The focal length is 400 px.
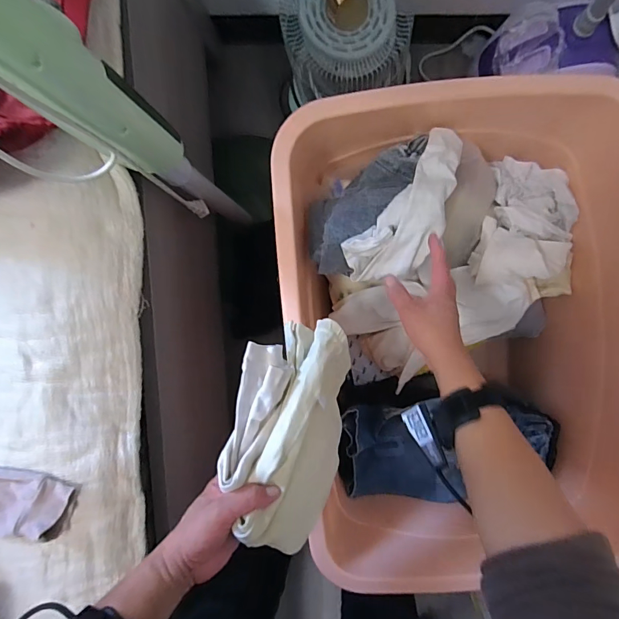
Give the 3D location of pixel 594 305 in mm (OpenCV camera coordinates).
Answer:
(494, -6, 639)

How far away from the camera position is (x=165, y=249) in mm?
671

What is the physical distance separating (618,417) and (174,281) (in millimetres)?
767

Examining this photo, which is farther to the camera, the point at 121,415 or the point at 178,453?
the point at 178,453

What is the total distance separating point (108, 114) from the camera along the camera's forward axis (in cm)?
41.6

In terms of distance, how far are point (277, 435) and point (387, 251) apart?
0.981ft

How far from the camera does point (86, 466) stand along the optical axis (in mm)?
530

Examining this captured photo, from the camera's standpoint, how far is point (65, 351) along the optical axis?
0.53 m

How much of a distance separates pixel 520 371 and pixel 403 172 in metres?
0.56

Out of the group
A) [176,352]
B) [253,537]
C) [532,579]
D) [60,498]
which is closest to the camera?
[532,579]

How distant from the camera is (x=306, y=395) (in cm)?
43.2

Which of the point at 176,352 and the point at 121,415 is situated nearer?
the point at 121,415

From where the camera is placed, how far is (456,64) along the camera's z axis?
0.99m

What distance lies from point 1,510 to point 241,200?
0.97 m

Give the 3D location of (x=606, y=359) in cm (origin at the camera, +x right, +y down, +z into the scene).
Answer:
(50.2, 8.5, 61.2)

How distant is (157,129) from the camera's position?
0.48 m

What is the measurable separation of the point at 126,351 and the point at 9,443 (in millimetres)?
174

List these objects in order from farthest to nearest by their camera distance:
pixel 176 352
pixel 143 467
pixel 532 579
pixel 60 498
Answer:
pixel 176 352 → pixel 143 467 → pixel 60 498 → pixel 532 579

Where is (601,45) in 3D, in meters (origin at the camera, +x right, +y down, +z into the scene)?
(0.549, -0.489, 0.732)

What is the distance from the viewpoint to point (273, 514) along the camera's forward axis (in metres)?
0.41

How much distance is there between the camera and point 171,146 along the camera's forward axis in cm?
52.0

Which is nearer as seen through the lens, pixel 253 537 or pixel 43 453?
pixel 253 537

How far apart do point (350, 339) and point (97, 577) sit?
1.846 feet
